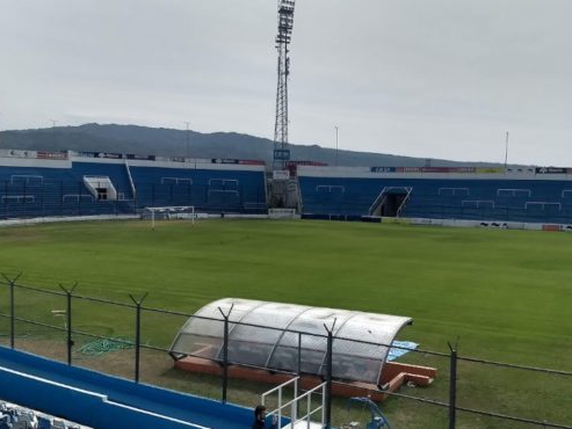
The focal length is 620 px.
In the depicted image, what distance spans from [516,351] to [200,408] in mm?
9214

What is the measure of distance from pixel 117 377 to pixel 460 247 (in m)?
34.3

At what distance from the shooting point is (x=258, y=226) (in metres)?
60.5

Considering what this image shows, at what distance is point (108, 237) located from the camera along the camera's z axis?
4591 centimetres

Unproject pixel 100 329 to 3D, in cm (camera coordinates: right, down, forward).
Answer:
(-546, 340, 1825)

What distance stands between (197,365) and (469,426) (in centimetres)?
635

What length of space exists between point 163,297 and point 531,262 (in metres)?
23.0

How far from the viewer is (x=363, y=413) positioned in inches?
480

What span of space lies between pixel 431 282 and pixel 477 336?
956 centimetres

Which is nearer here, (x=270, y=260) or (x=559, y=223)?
(x=270, y=260)

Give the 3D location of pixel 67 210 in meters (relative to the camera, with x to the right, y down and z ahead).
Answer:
(-22.67, -0.42, 64.58)

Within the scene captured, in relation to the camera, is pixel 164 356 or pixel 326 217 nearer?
pixel 164 356

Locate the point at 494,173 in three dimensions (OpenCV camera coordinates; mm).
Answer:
(26281, -5181, 77385)

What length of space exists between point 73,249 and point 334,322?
2823 cm

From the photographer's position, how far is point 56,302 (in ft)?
70.0

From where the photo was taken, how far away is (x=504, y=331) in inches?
758

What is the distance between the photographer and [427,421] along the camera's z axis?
11861 mm

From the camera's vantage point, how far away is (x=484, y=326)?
19802 mm

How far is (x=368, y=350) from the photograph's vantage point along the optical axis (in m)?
13.2

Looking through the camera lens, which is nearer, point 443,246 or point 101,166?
point 443,246

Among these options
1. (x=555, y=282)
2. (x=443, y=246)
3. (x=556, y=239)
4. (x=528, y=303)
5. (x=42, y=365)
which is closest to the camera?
(x=42, y=365)

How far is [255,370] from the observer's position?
1409 cm

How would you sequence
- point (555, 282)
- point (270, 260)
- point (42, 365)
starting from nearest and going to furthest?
point (42, 365), point (555, 282), point (270, 260)
